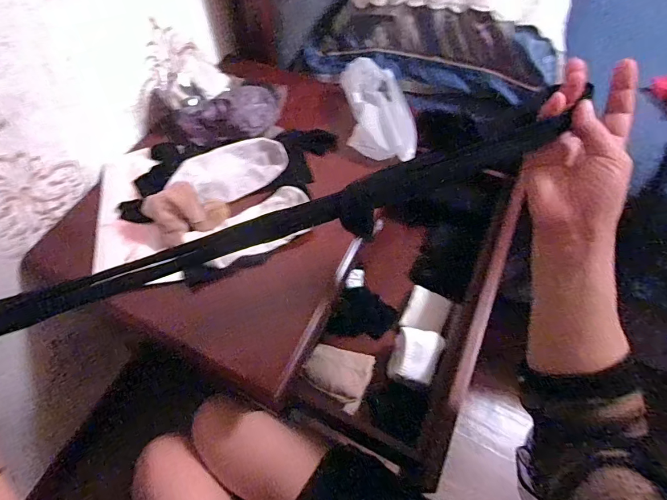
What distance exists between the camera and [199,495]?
535 millimetres

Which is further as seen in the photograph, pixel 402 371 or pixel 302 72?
pixel 302 72

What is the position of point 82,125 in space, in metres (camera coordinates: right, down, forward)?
(-0.503, -0.249, 0.747)

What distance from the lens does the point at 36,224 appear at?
1.861 ft

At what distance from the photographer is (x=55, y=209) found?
0.590 metres

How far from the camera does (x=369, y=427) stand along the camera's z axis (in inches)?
22.13

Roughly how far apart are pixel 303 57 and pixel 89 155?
1.589 feet

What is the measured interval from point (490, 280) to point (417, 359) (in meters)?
0.155

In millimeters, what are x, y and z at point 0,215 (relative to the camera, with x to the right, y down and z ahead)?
(-469, -49, 514)

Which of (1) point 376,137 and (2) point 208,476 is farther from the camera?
(1) point 376,137

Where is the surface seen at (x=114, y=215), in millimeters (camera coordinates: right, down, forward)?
(-340, -53, 585)

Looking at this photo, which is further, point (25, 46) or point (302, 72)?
point (302, 72)

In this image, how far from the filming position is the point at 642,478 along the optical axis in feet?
1.004

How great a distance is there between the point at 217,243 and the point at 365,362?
11.19 inches

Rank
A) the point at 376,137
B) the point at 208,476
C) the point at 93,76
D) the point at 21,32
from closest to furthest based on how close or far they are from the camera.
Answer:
the point at 21,32 < the point at 208,476 < the point at 376,137 < the point at 93,76

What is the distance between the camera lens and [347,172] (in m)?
0.659

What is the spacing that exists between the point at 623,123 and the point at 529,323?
0.644 feet

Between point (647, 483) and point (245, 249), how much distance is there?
0.468 meters

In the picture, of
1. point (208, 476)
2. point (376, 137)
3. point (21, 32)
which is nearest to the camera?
point (21, 32)

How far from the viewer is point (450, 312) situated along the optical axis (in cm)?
67.8

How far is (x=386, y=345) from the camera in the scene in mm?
678

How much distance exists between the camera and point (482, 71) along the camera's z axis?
0.720 metres

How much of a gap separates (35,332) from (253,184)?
0.486 meters
